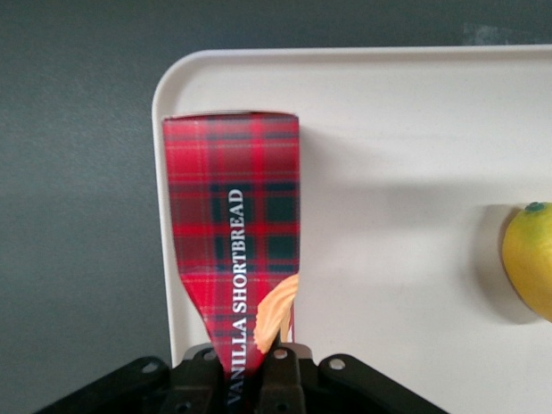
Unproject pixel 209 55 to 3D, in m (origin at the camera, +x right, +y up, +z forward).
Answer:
(-0.037, 0.084, 0.193)

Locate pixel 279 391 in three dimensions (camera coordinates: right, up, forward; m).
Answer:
(0.001, -0.048, 0.089)

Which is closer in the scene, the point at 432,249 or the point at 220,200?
the point at 220,200

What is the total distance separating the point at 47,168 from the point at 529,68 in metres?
0.29

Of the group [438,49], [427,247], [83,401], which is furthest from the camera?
[427,247]

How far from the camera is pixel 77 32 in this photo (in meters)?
0.20

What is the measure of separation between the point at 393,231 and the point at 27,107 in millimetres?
231

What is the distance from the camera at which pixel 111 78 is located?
20.0 centimetres

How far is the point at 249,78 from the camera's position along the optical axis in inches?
7.92

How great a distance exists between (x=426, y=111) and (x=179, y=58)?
0.15 meters

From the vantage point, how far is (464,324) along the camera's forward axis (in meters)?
0.23

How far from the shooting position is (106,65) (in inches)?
7.85

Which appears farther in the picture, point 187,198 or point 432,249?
point 432,249

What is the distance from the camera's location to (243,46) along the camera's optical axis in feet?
0.66

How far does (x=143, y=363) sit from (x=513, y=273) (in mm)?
211

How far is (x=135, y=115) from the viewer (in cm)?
20.4

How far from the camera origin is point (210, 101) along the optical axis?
0.20 meters
